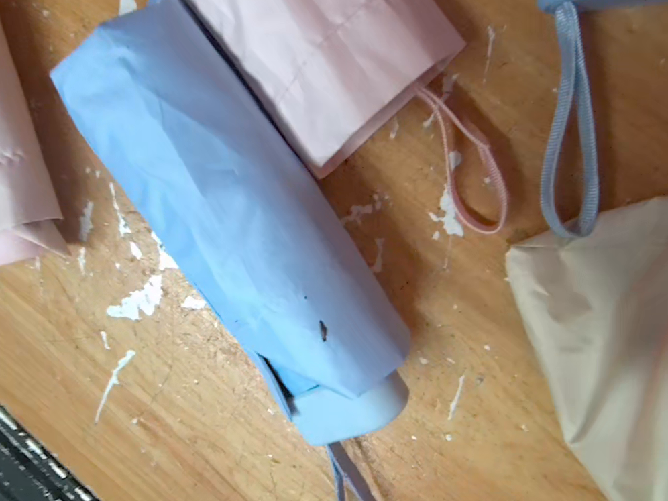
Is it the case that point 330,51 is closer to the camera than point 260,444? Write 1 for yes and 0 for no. 1
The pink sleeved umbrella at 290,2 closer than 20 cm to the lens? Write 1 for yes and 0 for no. 1
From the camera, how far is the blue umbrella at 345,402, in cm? 16.3
